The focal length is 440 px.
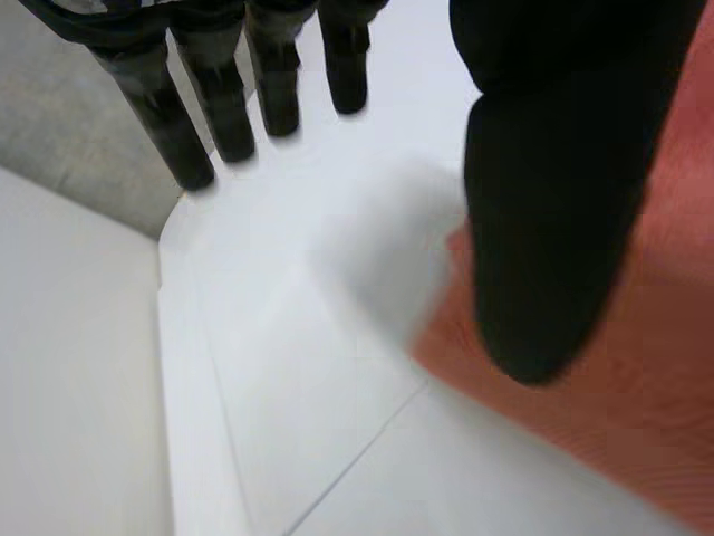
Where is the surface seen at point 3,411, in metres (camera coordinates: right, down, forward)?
(-0.239, 0.094, 0.293)

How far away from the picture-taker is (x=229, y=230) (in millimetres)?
446

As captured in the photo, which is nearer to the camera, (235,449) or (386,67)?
(235,449)

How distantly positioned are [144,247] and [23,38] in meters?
0.272

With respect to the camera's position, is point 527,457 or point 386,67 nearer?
point 527,457

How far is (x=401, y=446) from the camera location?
19.0 cm

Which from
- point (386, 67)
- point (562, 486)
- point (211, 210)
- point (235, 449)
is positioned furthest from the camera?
point (211, 210)

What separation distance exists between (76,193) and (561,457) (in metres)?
0.660

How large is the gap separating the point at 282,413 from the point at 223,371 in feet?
0.309

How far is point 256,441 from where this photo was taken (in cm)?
25.9

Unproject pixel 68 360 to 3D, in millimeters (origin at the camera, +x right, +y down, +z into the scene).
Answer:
(-241, 74, 362)

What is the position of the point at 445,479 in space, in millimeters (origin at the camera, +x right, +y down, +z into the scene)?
(35, 82, 173)

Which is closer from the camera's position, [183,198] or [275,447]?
[275,447]

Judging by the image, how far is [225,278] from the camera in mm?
399

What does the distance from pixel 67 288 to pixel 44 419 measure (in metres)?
0.171

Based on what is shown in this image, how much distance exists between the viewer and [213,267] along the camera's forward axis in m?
0.433

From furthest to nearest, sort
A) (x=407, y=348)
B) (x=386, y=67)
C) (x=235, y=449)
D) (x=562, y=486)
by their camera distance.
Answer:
(x=386, y=67), (x=235, y=449), (x=407, y=348), (x=562, y=486)

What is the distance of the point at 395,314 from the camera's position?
0.741 ft

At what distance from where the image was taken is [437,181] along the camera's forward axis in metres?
0.248

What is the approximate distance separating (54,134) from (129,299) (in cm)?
25.3

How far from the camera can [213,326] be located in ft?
1.229

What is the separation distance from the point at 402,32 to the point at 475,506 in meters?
0.347

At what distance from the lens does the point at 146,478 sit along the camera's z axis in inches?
12.50
